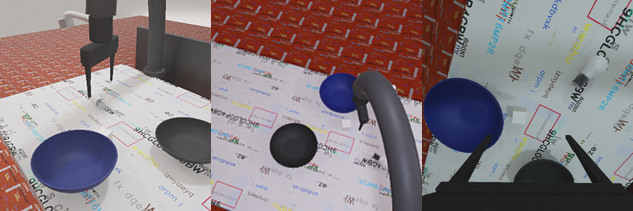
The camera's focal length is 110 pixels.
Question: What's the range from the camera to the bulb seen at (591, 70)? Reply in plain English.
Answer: About 221 millimeters from the camera.

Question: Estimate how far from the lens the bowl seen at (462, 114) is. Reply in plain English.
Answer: Roughly 289 millimeters.

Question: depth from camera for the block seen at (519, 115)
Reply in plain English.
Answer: Estimated at 257 millimeters.

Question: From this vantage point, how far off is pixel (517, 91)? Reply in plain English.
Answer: Somewhere near 273 millimeters.

